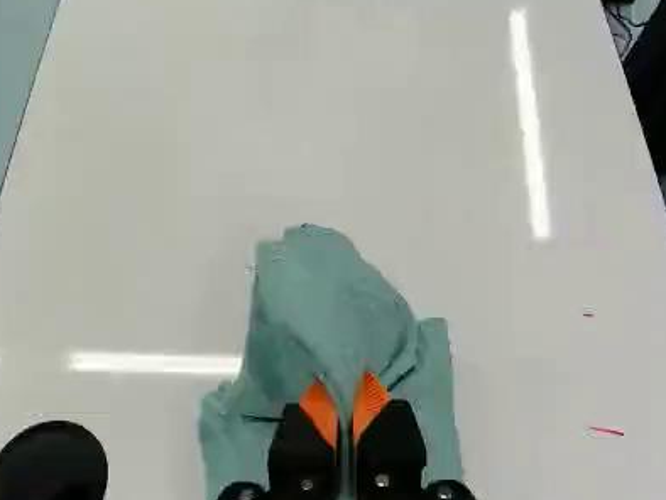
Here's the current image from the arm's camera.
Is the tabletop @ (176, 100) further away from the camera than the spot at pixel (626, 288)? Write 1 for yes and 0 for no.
1
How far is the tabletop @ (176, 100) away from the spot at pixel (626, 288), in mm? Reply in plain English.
As the crow flies, the tabletop @ (176, 100) to the spot at pixel (626, 288) is 443 millimeters.
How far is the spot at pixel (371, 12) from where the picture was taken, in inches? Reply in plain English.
Along the camera's viewing axis, the spot at pixel (371, 12) is 18.8 inches out.
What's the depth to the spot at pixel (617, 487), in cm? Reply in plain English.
Measured from the camera, the spot at pixel (617, 487) is 25.1 centimeters away.
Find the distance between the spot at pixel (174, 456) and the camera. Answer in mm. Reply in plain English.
From the lens, the spot at pixel (174, 456) is about 270 millimeters away.
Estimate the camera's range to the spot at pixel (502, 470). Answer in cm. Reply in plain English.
Seen from the camera, the spot at pixel (502, 470) lies at a depth of 25.9 centimeters.
